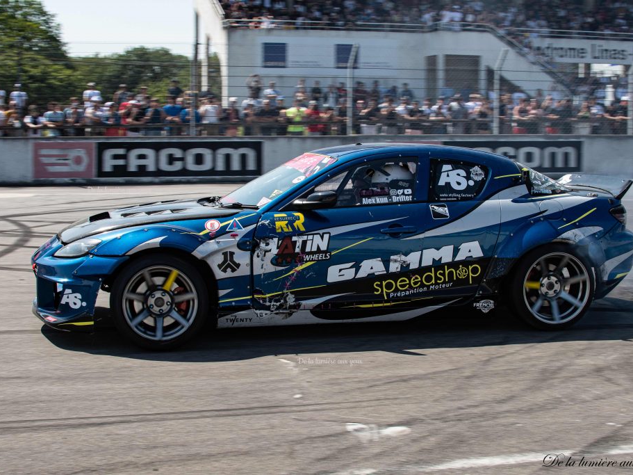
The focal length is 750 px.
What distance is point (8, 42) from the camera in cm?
1569

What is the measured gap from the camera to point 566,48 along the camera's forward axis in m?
23.7

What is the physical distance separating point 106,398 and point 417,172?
2.80 m

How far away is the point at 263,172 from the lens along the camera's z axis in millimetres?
17197

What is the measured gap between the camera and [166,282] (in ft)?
17.1

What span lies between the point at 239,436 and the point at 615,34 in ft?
80.2

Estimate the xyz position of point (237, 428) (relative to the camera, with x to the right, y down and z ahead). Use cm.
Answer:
(-42, 102, 399)

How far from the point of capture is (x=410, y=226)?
555 centimetres

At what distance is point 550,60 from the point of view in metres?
22.9

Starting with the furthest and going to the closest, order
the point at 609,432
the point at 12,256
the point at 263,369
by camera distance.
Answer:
the point at 12,256, the point at 263,369, the point at 609,432

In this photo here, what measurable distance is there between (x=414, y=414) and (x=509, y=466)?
717 mm

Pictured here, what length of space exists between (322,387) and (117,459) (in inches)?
55.7

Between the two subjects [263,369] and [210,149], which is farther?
[210,149]

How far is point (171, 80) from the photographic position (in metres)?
16.7

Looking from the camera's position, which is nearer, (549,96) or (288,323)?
(288,323)

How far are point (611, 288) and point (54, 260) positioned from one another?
14.3ft

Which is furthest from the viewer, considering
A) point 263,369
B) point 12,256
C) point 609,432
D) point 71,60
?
point 71,60

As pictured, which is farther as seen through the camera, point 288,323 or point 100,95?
point 100,95

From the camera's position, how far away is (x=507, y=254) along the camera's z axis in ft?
18.9

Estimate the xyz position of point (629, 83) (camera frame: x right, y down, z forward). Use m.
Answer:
(7.76, -3.81, 18.42)

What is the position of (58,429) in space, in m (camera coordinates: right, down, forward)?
(-1.36, 1.01, 3.97)

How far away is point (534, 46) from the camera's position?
23.8 m

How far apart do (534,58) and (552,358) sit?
18.5 m
